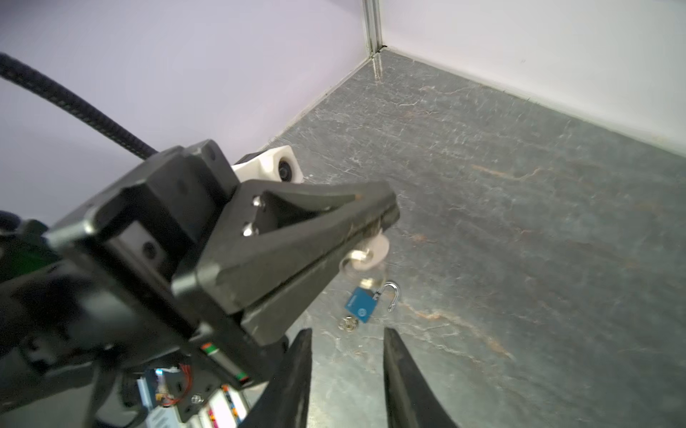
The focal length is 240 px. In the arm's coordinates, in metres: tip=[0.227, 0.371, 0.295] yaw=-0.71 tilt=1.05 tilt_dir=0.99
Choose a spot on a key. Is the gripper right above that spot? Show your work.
Key: at (365, 255)
Where the gripper would land: (393, 361)
Error right in the image ≈ 0.012 m (as if seen from straight overhead; perspective puts the point's pixel left of the landing spot)
Error up in the image ≈ 0.031 m
Image right, in the arm's axes = (cos(yaw), sin(yaw)) = (cos(-0.71), sin(-0.71)) = (0.758, -0.652)
Image up, in the arm's axes = (-sin(yaw), cos(yaw)) = (0.652, 0.758)
Move = error right × image right + error up × image up = 0.012 × (0.758, -0.652) + 0.031 × (0.652, 0.758) = (0.029, 0.016) m
Target = tip + move = (0.227, 0.371) + (0.029, 0.016) = (0.256, 0.387) m
Distance to move = √(0.029² + 0.016²) = 0.033 m
Lined up (within 0.02 m)? 0.033 ≥ 0.02, so no
